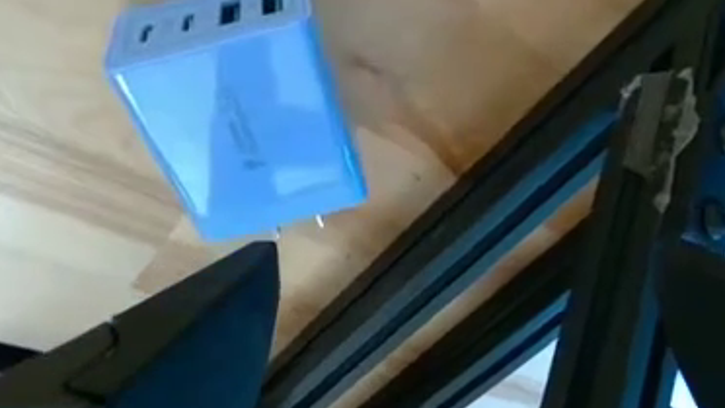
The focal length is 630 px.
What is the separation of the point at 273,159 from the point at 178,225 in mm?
61

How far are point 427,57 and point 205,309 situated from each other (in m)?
0.109

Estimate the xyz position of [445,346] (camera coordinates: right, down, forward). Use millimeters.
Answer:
(33, 55, 249)

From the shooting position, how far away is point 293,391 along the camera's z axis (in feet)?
0.780

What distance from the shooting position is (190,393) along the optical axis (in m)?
0.078

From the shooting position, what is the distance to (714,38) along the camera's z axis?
14.3 centimetres

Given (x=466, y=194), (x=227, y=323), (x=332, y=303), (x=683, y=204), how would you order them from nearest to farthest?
(x=227, y=323)
(x=683, y=204)
(x=466, y=194)
(x=332, y=303)

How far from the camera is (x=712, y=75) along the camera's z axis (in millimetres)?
141

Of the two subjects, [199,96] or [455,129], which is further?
[455,129]

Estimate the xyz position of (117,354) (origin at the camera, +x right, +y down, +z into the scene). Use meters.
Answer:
(-0.025, 0.016, 0.070)

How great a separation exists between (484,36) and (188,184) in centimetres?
8.5

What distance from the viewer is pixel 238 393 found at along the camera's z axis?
92 millimetres

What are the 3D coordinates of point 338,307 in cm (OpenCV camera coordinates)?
(-0.8, 3.6, 22.9)

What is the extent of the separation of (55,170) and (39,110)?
0.020 meters

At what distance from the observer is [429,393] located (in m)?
0.252

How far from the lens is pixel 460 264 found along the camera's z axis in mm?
201

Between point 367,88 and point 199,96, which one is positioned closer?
point 199,96

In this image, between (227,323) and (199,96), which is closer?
(227,323)

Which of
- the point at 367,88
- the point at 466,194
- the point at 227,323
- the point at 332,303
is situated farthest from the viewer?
the point at 332,303

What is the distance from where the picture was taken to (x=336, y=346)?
0.223 meters

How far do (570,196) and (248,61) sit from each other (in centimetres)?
10.1

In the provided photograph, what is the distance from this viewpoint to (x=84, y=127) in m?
0.171

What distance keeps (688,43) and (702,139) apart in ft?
0.090
